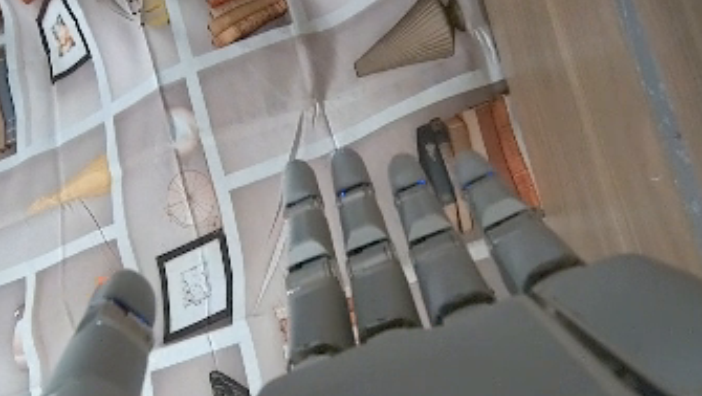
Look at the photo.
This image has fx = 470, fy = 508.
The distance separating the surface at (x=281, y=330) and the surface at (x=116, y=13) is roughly 17.9 in.
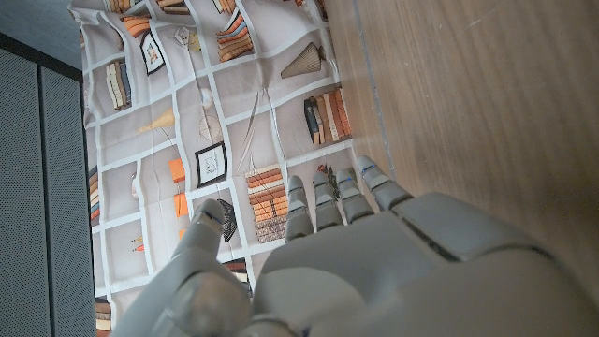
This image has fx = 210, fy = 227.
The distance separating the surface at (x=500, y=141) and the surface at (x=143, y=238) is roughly 30.9 in.
